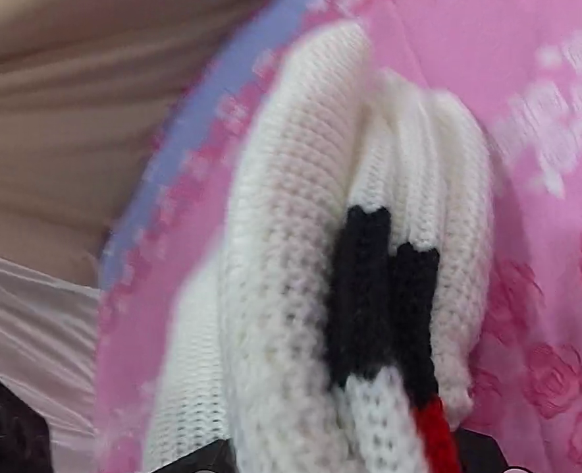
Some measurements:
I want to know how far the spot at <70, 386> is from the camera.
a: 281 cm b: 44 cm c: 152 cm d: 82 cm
d: 82 cm
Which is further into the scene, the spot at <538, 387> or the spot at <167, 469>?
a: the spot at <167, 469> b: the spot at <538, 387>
b: the spot at <538, 387>
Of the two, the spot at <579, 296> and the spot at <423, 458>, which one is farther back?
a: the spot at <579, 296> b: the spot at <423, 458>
a: the spot at <579, 296>
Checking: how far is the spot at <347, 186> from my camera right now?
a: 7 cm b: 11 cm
b: 11 cm
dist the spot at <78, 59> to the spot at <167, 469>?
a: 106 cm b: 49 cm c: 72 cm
c: 72 cm
